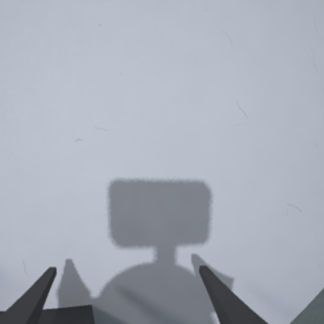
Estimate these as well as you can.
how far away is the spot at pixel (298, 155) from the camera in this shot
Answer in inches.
The depth is 8.6 in.

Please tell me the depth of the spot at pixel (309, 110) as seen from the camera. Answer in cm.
It's about 21.7 cm away.

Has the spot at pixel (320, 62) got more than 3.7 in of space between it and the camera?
Yes

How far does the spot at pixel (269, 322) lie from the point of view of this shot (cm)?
That's 24.0 cm.

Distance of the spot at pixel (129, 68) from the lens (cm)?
It's roughly 16.8 cm from the lens.

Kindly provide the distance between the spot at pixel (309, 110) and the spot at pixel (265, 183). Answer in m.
Close to 0.074 m.

